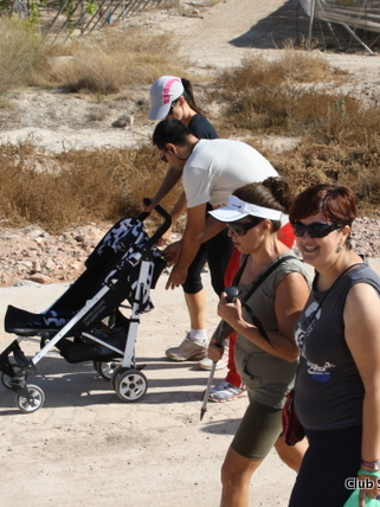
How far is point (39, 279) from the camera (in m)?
7.410
